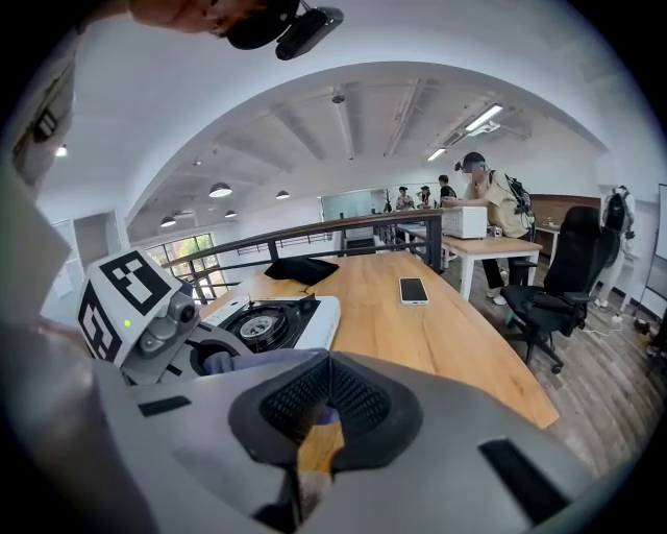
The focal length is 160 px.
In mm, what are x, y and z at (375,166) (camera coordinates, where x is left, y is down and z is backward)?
(-1524, -3940, -5010)

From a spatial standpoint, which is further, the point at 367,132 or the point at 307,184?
the point at 307,184

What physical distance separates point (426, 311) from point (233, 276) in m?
6.754

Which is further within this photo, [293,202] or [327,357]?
[293,202]

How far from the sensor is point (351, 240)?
6.201 metres

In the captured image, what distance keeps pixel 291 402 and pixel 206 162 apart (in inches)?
204.15

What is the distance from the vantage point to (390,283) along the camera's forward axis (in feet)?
1.797

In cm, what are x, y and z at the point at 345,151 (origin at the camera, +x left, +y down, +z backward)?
(-39.4, -426.3, -467.5)

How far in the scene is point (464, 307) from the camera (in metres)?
0.334

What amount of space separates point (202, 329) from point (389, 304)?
0.419 m

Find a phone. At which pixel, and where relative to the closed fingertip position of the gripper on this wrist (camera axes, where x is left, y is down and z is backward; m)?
[414,291], offset (-0.252, 0.002, -0.342)

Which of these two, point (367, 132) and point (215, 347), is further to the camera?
point (367, 132)

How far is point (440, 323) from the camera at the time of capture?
12.09 inches

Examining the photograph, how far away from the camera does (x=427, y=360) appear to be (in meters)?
0.232

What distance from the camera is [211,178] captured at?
3646 millimetres

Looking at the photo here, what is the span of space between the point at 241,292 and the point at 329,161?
19.859ft

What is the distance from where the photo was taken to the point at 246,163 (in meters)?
3.783

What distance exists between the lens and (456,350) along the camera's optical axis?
229 millimetres

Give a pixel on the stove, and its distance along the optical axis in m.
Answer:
(262,324), 0.294 m
